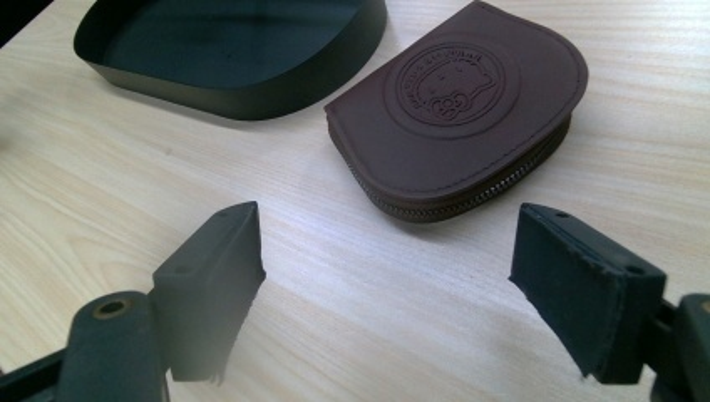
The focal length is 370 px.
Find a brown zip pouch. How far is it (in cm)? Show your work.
Pixel: (449, 123)
Edge pixels: (362, 185), (566, 41)
Size in the image = sqrt((566 - 362)^2 + (185 - 41)^2) = 250 px
Physical size: about 10.9 cm
Distance = focal length * physical size / size in the image = 370 * 10.9 / 250 = 16.1 cm
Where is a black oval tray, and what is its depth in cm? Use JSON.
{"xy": [243, 59], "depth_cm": 27.1}
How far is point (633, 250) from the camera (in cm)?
13.6
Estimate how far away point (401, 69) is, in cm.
17.6
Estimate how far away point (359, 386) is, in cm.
14.2
